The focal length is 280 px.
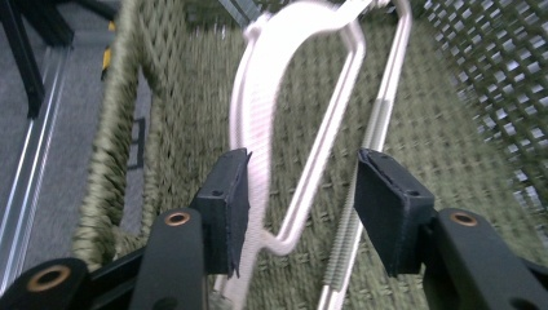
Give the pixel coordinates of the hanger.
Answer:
[294,122]

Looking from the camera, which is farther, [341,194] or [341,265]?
[341,194]

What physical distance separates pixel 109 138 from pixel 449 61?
0.30 meters

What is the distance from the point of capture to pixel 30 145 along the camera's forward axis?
2.991 feet

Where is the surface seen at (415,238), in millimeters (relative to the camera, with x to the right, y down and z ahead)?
(37, 22, 74)

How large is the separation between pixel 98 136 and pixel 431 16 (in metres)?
0.33

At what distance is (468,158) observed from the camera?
22.6 centimetres

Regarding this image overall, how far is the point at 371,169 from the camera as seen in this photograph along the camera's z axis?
0.297 ft

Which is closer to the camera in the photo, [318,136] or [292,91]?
[318,136]

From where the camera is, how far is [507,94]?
21.9 centimetres

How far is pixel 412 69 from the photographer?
0.27m

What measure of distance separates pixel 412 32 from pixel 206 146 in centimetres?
24.4

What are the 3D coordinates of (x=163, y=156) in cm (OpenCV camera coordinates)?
(-6.0, 0.1, 15.1)

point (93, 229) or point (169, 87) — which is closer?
point (93, 229)

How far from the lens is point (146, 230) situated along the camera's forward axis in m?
0.12

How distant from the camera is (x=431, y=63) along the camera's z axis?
274 millimetres

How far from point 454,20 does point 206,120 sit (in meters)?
0.25

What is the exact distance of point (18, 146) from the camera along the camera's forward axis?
2.978 ft
